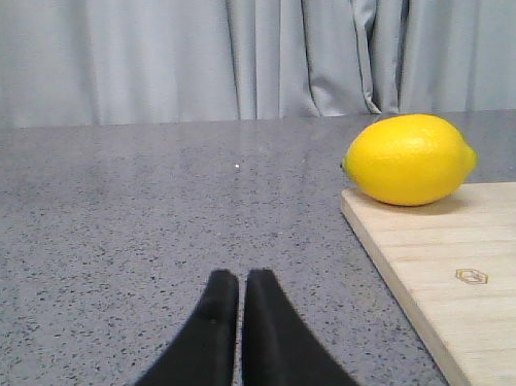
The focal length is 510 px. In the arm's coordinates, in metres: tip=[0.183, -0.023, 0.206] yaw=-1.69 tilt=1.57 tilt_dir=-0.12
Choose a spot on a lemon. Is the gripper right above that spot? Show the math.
Lemon: pixel (408, 161)
Where the gripper would land: below the image
Gap right in the image: about 0.115 m
Gap up in the image: about 0.225 m
Image right, in the arm's axes = (cos(yaw), sin(yaw)) = (cos(-1.69), sin(-1.69)) = (-0.119, -0.993)
Image up, in the arm's axes = (-sin(yaw), cos(yaw)) = (0.993, -0.119)
Move = gap right * image right + gap up * image up = 0.115 * (-0.119, -0.993) + 0.225 * (0.993, -0.119) = (0.210, -0.141) m
New position = tip + move = (0.183, -0.023) + (0.210, -0.141) = (0.393, -0.164) m
Length of the move = sqrt(0.210^2 + (-0.141)^2) = 0.253 m
Lined up (within 0.02 m)? 0.253 >= 0.02, so no
